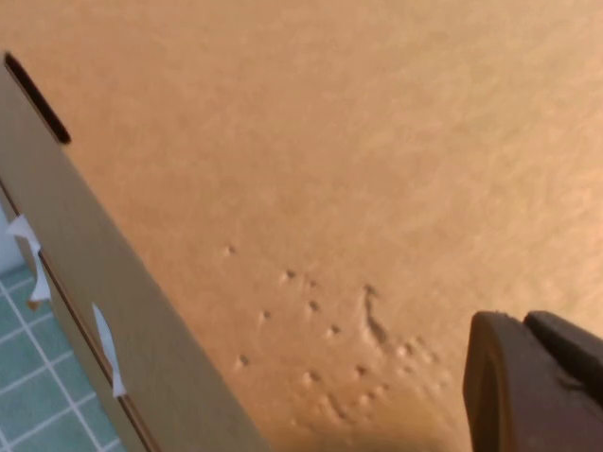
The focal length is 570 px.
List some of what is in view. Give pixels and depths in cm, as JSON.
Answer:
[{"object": "box", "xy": [329, 141], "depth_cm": 17.8}]

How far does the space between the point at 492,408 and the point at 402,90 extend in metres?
0.127

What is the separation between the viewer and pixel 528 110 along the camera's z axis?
7.94 inches

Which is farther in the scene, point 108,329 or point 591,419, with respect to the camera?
point 108,329

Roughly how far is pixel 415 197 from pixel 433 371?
55 mm

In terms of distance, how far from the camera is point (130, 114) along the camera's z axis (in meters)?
0.174

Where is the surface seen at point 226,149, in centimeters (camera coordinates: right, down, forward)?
(-2.2, -2.3, 17.0)

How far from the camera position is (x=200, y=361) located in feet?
0.441

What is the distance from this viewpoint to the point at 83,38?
0.636ft

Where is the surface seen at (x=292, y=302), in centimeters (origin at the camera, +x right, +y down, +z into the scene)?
(-0.2, 1.9, 13.9)

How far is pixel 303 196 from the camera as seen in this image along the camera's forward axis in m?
0.162

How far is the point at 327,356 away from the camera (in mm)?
131

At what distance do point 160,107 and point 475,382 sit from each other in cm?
12.2

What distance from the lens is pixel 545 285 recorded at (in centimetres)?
15.4

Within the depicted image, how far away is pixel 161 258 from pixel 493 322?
7.9 cm

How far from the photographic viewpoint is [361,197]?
6.50 inches

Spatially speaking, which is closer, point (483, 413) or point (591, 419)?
point (591, 419)

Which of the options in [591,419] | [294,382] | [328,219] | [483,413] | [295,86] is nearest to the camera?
[591,419]
